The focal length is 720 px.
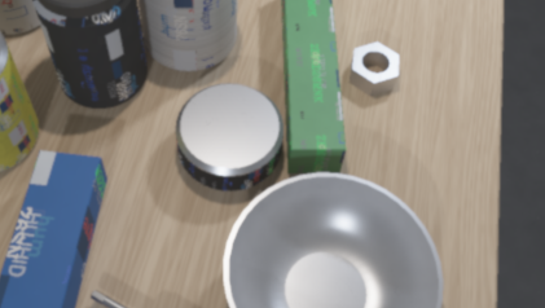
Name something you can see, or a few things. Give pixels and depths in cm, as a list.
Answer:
- bowl [333, 278]: 53.4 cm
- jar [91, 21]: 50.1 cm

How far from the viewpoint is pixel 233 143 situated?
550 mm

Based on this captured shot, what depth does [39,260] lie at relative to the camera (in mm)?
493

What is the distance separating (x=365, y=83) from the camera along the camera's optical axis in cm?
61.1

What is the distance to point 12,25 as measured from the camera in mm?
616

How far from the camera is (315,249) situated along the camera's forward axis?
21.41 inches

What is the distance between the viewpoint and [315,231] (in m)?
0.546

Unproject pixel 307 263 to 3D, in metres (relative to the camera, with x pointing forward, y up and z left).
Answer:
(0.538, -0.080, -0.025)

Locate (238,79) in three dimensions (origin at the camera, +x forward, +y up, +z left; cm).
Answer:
(62.2, 6.5, 3.0)

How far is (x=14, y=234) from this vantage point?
1.644 ft

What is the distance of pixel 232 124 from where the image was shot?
21.95 inches
